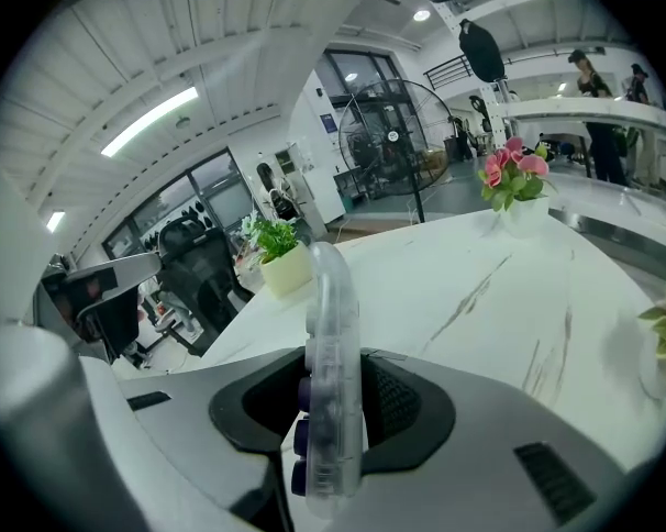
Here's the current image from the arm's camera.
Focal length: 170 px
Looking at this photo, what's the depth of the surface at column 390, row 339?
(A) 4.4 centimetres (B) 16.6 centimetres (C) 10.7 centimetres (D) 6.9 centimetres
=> (B) 16.6 centimetres
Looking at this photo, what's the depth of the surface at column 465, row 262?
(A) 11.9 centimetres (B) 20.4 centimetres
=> (B) 20.4 centimetres
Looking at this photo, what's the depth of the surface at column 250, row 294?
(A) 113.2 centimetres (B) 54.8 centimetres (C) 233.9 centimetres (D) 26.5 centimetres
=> (A) 113.2 centimetres
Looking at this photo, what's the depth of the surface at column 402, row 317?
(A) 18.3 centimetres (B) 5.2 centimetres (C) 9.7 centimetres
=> (A) 18.3 centimetres
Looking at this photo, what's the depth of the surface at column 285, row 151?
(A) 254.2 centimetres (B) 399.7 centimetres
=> (A) 254.2 centimetres
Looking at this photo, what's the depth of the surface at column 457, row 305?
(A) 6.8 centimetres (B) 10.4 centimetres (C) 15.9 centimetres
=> (C) 15.9 centimetres
